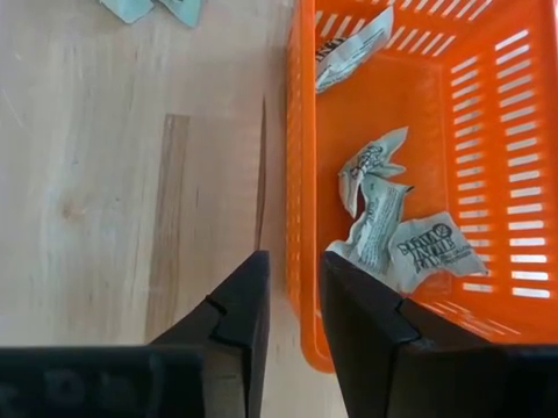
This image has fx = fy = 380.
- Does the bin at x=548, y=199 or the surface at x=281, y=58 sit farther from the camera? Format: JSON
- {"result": "surface at x=281, y=58"}
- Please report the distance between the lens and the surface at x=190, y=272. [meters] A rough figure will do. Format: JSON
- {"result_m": 0.16}
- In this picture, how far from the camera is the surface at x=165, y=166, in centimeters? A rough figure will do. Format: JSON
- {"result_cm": 16}
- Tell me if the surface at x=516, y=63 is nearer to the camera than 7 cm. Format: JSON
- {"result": false}
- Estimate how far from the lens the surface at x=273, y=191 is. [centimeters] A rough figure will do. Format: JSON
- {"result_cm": 17}
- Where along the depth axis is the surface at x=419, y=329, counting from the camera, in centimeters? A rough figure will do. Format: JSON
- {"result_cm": 6}
